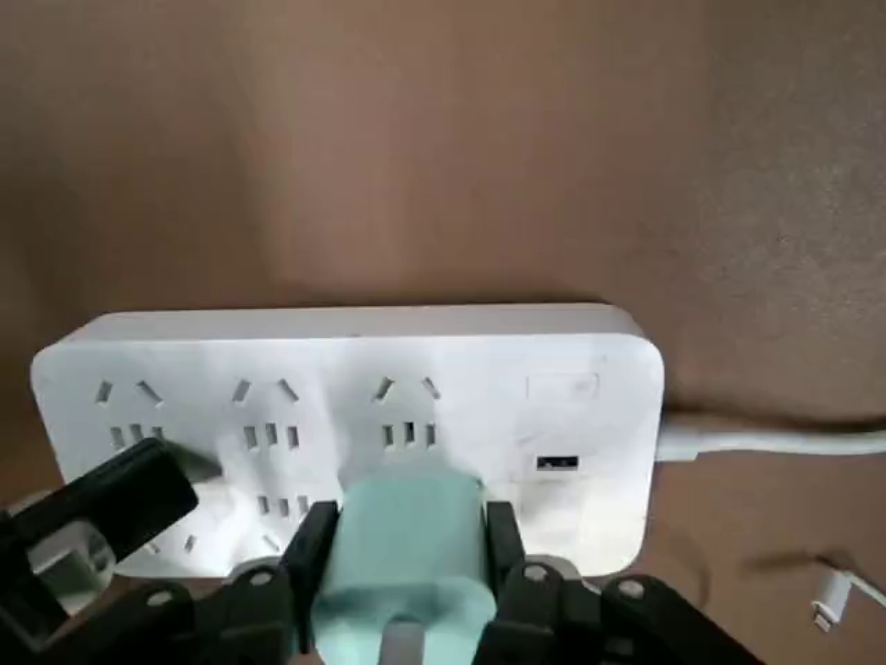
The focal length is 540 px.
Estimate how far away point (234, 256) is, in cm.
16.7
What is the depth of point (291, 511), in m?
0.167
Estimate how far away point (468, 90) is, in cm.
15.0
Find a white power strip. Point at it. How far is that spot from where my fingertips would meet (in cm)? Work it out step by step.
Where the fingertips would meet: pixel (415, 522), depth ≈ 15.6 cm
White power strip: pixel (536, 398), depth ≈ 15.2 cm
Ahead = object depth - fingertip depth = 15.2 - 15.6 = -0.4 cm
Right of the fingertips ≈ 3.4 cm
Down from the fingertips ≈ -3.7 cm
Straight-line distance = √(ahead² + right² + down²) = √((-0.4)² + 3.4² + (-3.7)²) = 5.0 cm
